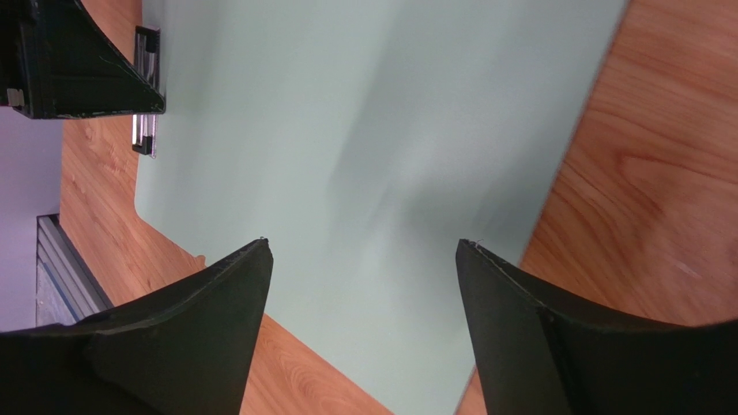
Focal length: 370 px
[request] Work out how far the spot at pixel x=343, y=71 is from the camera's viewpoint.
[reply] About 18.3 cm.
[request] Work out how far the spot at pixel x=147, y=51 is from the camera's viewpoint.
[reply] About 27.3 cm.
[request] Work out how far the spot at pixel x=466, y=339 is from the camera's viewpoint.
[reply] About 16.8 cm.
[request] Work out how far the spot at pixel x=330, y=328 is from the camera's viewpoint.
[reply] About 21.8 cm.
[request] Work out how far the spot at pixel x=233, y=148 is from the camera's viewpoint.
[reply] About 24.3 cm.
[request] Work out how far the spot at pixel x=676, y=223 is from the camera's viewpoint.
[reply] About 11.9 cm.
